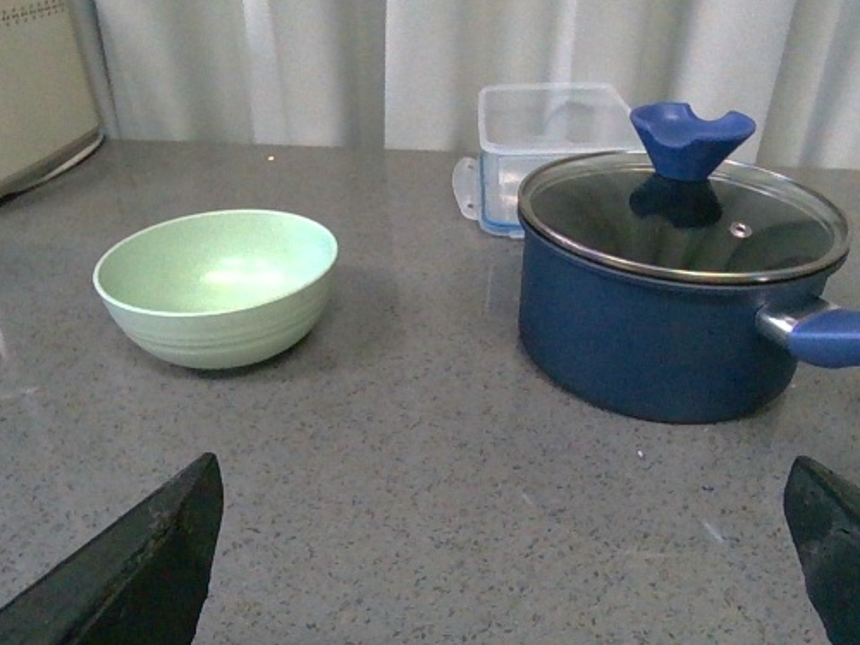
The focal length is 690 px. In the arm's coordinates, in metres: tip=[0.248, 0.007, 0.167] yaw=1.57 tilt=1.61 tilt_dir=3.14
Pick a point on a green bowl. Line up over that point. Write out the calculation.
Green bowl: at (221, 289)
Spot straight below the gripper: below the picture
Offset right in the picture ~ -0.147 m
Offset up in the picture ~ 0.312 m
Picture right, in the arm's axes = (cos(yaw), sin(yaw)) = (cos(1.57), sin(1.57)) = (0.001, 1.000)
Picture up, in the arm's axes = (-sin(yaw), cos(yaw)) = (-1.000, 0.001)
Move = offset right * picture right + offset up * picture up = -0.147 * (0.001, 1.000) + 0.312 * (-1.000, 0.001) = (-0.312, -0.147) m
Goal = tip + move = (0.248, 0.007) + (-0.312, -0.147) = (-0.064, -0.140) m
Distance to move = sqrt((-0.312)**2 + (-0.147)**2) = 0.345 m
Lined up to begin with (within 0.02 m)? 0.345 >= 0.02, so no
